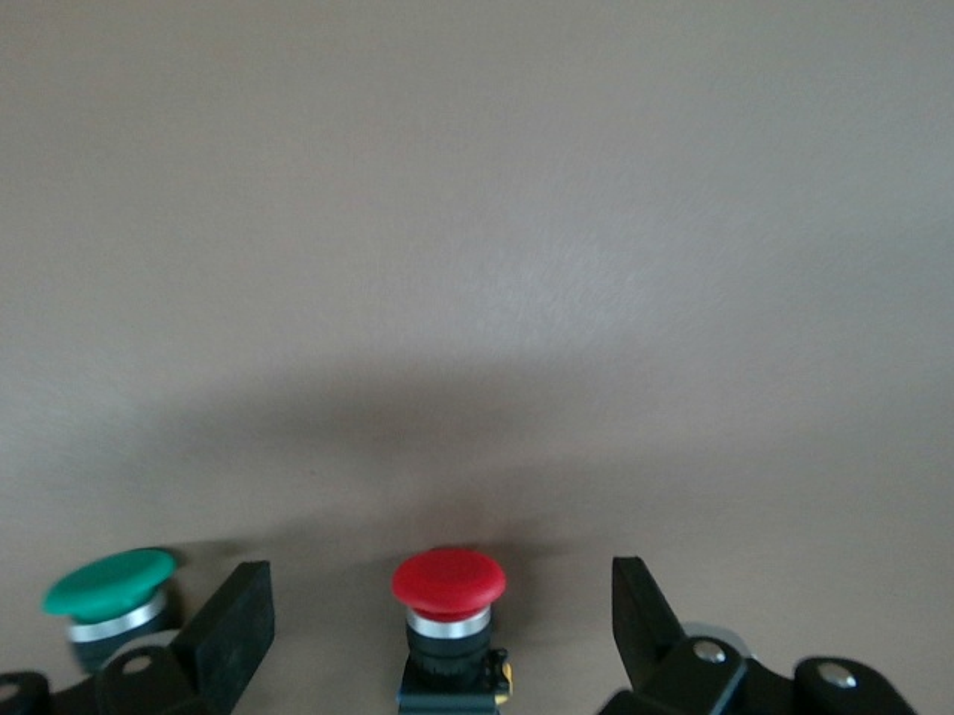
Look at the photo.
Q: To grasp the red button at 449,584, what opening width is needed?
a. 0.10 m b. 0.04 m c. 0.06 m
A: b.
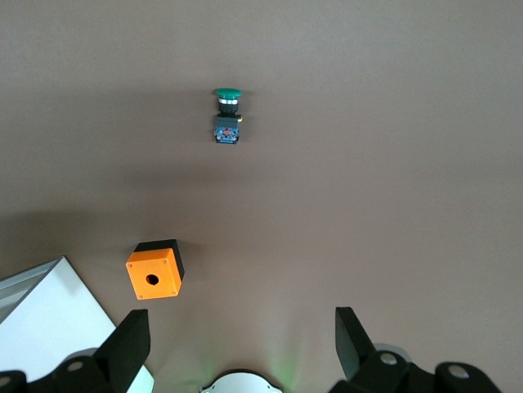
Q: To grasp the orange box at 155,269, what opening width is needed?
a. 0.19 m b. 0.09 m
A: b.
